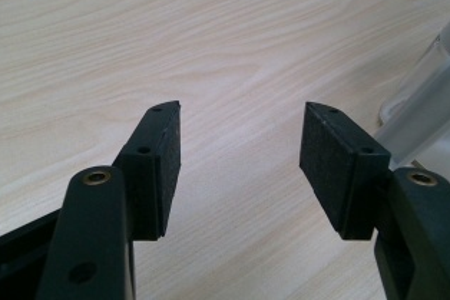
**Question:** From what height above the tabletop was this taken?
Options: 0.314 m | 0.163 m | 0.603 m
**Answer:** 0.163 m

